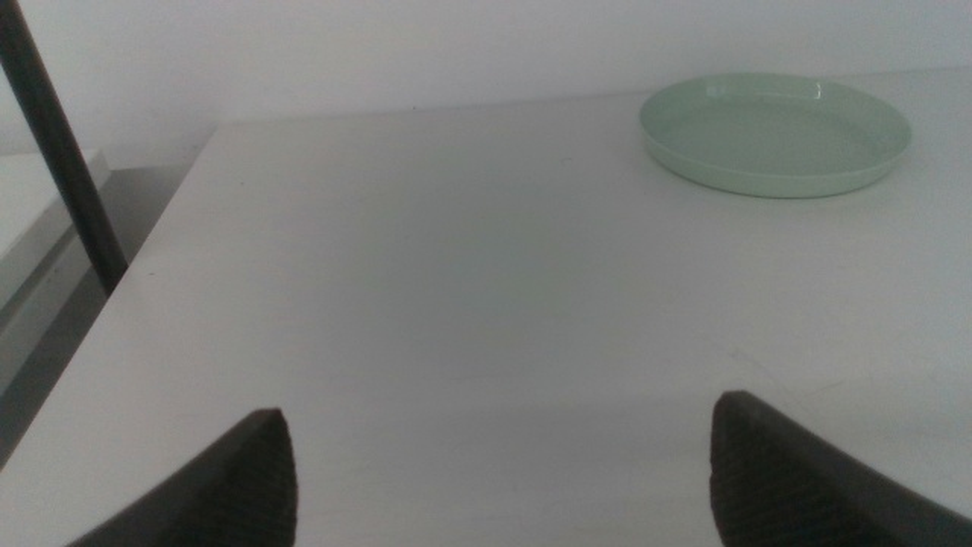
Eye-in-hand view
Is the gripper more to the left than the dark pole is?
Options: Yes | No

No

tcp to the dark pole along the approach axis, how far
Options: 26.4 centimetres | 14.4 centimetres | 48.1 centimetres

26.4 centimetres

